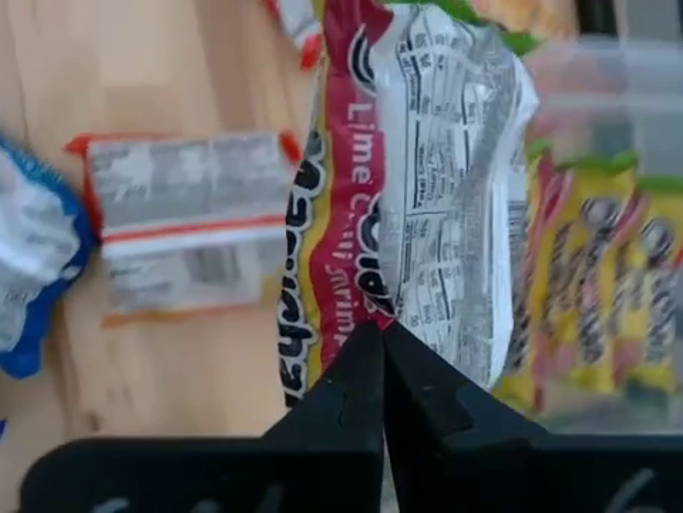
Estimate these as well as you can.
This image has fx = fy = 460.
From this vantage point, how far off is the surface at [115, 93]? No need to be exact.
=> 29 centimeters
How far do you reckon the surface at [222, 60] is from the surface at [115, 93]? No need to be exact.
=> 7 centimeters
Find the real distance, not the image one, between the surface at [13, 67] and the surface at [345, 27]. No need to be exact.
=> 27 centimeters
